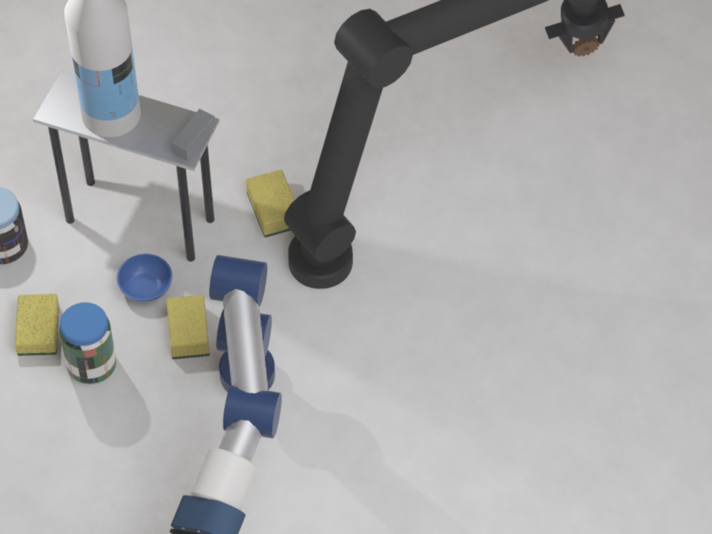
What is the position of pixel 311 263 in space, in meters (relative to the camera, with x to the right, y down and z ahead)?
(-0.068, -0.005, 3.312)

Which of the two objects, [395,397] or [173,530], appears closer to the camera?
[173,530]

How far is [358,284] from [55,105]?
1.778 feet

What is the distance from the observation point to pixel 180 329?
3.246 metres

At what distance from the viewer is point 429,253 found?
3371 mm

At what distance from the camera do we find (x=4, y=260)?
3.342 metres

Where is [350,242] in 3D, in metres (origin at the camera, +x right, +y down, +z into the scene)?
(-0.009, -0.037, 3.281)

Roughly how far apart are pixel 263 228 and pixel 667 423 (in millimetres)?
697

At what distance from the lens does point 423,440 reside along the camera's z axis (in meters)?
3.183

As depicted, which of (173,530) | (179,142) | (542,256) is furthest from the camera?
(542,256)

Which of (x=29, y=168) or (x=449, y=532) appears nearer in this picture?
(x=449, y=532)

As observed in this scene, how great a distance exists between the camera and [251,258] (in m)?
3.365

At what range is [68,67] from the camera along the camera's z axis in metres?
3.578

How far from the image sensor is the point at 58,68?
3577 millimetres

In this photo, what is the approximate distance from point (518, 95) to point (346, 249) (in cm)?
43.9

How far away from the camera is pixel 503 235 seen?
3390 millimetres

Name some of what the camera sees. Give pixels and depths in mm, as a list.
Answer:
- gear (585, 47): 3377 mm
- bowl (144, 277): 3339 mm

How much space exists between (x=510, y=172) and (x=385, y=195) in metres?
0.207
